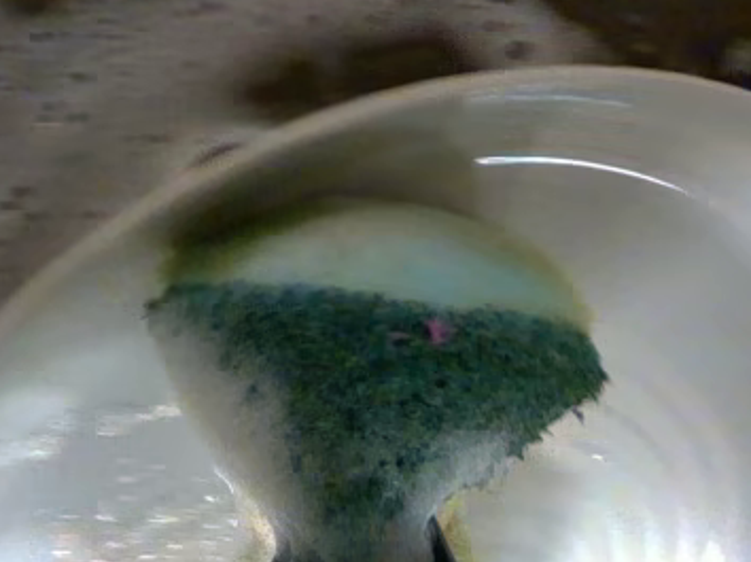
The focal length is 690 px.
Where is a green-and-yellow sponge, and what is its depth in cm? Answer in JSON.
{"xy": [380, 395], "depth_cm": 7.8}
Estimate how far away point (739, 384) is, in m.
0.125
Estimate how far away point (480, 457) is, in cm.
7.9
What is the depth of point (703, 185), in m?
0.110
